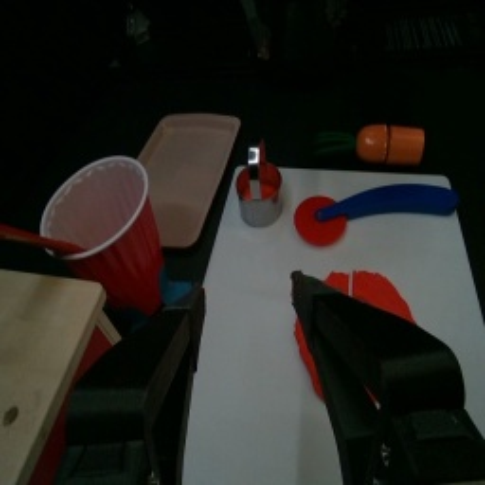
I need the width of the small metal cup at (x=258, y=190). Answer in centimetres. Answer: roughly 4.6 centimetres
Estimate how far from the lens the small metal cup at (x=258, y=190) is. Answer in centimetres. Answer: roughly 29.6 centimetres
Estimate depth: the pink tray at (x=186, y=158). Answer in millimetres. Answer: roughly 407 millimetres
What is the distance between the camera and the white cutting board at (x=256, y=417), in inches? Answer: roughly 9.1 inches
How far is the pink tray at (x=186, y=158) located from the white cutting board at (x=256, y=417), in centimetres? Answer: roughly 27.4 centimetres
